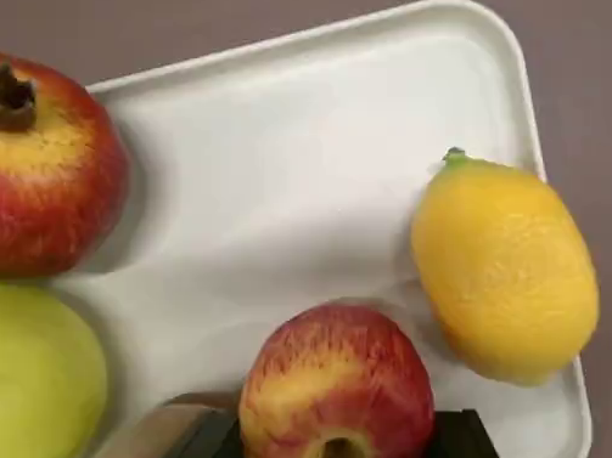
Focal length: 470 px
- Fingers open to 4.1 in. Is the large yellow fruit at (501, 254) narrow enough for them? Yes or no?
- Yes.
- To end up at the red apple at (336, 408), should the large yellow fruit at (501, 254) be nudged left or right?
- Left.
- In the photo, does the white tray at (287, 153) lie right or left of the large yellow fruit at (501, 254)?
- Left.
